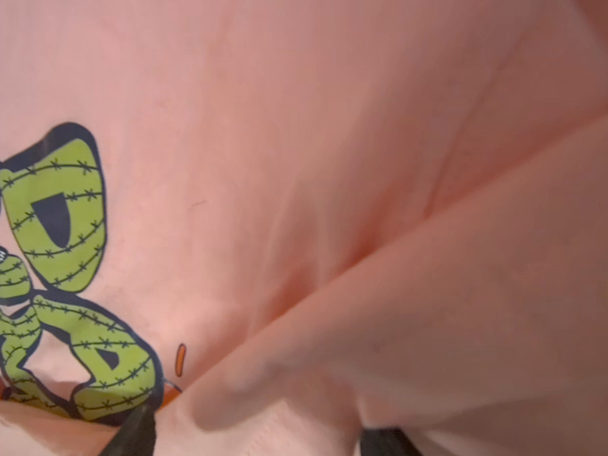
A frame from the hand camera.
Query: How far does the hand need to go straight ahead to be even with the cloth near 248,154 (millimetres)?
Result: 43 millimetres
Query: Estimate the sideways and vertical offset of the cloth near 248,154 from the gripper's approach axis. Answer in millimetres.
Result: Left 2 millimetres, then up 58 millimetres
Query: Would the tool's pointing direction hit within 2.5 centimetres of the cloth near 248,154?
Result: No
